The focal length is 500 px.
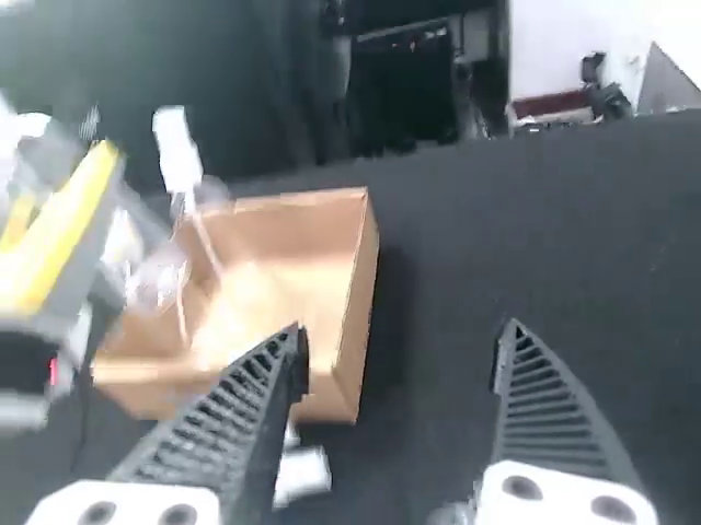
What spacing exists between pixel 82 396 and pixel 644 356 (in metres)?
0.352

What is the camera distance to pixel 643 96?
1.122 meters

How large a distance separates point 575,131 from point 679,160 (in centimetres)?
8.0

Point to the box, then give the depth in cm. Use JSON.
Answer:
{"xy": [329, 273], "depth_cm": 36.5}

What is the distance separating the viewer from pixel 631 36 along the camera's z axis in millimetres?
1182

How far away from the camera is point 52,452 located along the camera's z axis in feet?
1.034

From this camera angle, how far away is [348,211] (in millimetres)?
349

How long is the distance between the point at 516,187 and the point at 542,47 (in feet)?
3.950

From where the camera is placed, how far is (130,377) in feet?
0.905

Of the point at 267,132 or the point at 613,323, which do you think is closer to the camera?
the point at 613,323

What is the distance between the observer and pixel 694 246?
1.024ft

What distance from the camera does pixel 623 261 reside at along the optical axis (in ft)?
1.038

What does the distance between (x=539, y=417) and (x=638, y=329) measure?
229mm

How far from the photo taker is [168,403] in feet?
0.963

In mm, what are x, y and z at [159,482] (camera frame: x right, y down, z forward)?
(-30, 37, 81)

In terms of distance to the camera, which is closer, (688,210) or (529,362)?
(529,362)

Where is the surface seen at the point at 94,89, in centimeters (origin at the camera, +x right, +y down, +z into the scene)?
(-33.1, -22.5, 66.2)

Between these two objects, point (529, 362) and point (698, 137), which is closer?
point (529, 362)
